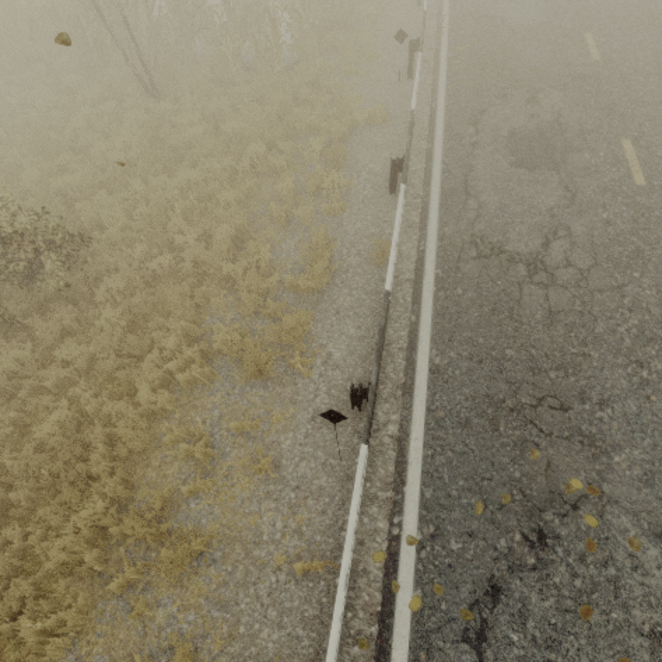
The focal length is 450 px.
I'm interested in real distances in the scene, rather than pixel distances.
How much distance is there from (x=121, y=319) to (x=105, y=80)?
1000cm

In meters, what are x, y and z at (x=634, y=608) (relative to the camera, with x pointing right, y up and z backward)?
(3.06, -2.81, -4.34)

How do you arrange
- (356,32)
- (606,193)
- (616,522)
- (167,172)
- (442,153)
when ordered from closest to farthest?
1. (616,522)
2. (606,193)
3. (442,153)
4. (167,172)
5. (356,32)

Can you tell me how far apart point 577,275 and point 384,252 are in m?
3.18

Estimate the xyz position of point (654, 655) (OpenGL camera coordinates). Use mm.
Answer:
(3092, -3115, -4084)

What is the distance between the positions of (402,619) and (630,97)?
11547mm

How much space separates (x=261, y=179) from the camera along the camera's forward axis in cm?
1039

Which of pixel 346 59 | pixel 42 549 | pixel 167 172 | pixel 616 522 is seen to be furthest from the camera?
pixel 346 59

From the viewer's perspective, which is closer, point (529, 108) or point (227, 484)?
point (227, 484)

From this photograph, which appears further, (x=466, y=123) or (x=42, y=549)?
(x=466, y=123)

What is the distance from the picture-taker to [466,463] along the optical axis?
18.1ft

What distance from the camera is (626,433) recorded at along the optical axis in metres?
5.51

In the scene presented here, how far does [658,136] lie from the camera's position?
9.33m

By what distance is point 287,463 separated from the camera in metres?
5.92

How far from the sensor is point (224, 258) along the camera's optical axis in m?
8.30

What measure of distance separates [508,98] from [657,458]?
8.85 metres

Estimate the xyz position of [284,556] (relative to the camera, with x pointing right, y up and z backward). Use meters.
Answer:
(-0.54, -2.65, -5.04)

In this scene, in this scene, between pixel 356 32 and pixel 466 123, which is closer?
pixel 466 123

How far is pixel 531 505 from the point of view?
5090 mm

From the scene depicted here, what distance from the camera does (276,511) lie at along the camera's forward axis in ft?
18.1

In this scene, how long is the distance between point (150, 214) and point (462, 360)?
285 inches

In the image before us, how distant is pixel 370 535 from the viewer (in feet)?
17.1

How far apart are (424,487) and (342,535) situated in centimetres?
117
